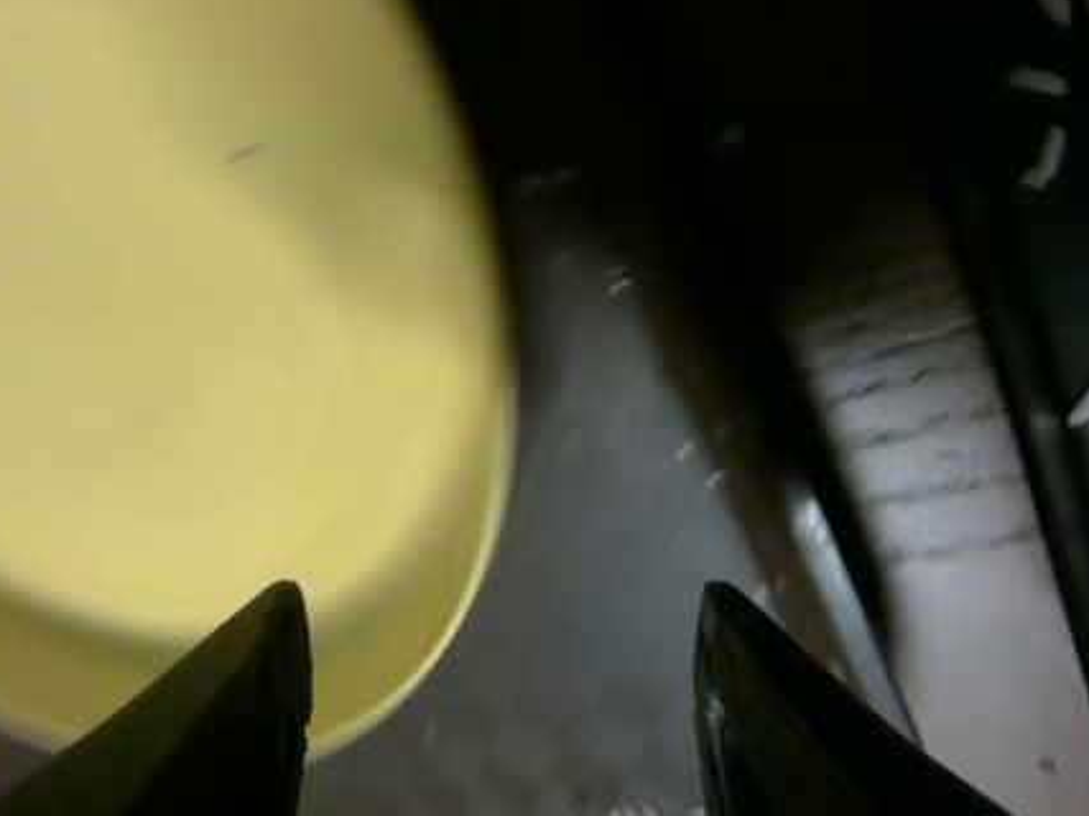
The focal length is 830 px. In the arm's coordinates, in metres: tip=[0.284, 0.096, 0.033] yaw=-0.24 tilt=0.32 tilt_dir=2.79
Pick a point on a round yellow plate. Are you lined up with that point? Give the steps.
Round yellow plate: pixel (100, 371)
Going straight down, the gripper lands at: (577, 472)
Offset right in the image ≈ -0.091 m
Offset up in the image ≈ 0.007 m
Image right, in the arm's axes = (cos(yaw), sin(yaw)) = (cos(-0.24), sin(-0.24)) = (0.971, -0.238)
Image up, in the arm's axes = (-sin(yaw), cos(yaw)) = (0.238, 0.971)
Move = offset right * image right + offset up * image up = -0.091 * (0.971, -0.238) + 0.007 * (0.238, 0.971) = (-0.087, 0.028) m
Goal = tip + move = (0.284, 0.096) + (-0.087, 0.028) = (0.197, 0.124) m
Length of the move = sqrt((-0.087)^2 + 0.028^2) = 0.091 m
Lined up (within 0.02 m)? 0.091 >= 0.02, so no
